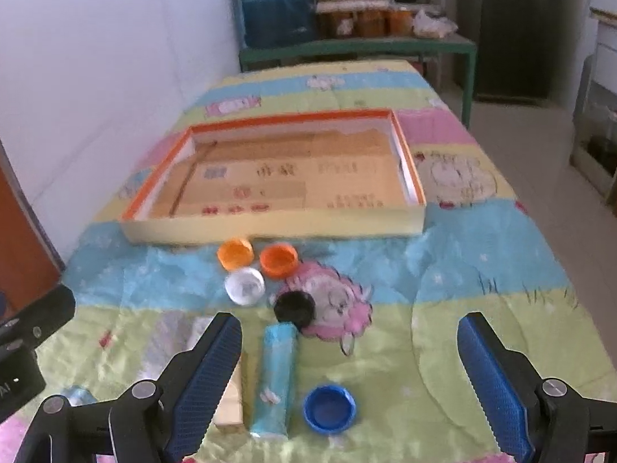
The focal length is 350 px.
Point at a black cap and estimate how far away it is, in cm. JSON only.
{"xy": [293, 307], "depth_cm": 24.3}
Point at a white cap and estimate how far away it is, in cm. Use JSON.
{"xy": [244, 285], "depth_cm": 26.7}
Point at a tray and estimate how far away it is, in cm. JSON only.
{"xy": [274, 228], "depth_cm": 30.2}
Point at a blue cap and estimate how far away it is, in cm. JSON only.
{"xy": [329, 408], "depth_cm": 19.0}
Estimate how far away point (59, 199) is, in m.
0.293
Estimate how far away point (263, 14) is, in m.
0.999
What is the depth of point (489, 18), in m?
1.710
